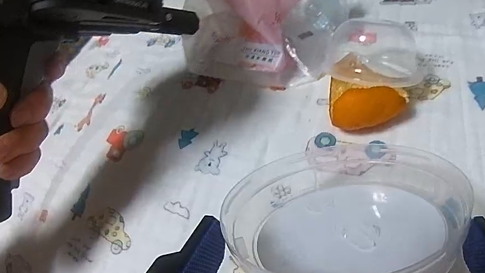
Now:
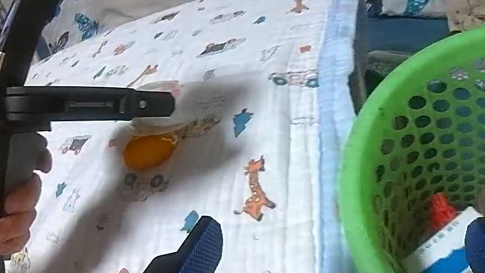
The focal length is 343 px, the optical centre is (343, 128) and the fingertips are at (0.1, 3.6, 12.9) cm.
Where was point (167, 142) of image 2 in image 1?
[398, 100]
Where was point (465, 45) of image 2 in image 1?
out of view
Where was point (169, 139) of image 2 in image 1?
[402, 97]
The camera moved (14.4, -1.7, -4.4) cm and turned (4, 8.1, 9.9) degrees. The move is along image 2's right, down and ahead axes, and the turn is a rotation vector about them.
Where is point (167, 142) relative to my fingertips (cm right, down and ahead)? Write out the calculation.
Match in image 1: (398, 100)
Lens distortion: too large to triangulate
Depth ≈ 24.6 cm
Right of the camera ≈ -13.9 cm
Down from the camera ≈ 1.1 cm
Offset = (right, down, depth) - fingertips = (-13.9, 1.1, 24.6) - (0.1, 3.6, 12.9) = (-14.0, -2.5, 11.7) cm
Between the fingers? no
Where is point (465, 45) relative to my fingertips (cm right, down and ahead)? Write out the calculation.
Match in image 1: out of view, so can't triangulate
Depth ≈ 25.3 cm
Right of the camera ≈ 9.6 cm
Down from the camera ≈ -6.5 cm
Offset = (right, down, depth) - fingertips = (9.6, -6.5, 25.3) - (0.1, 3.6, 12.9) = (9.5, -10.1, 12.4) cm
Between the fingers? no
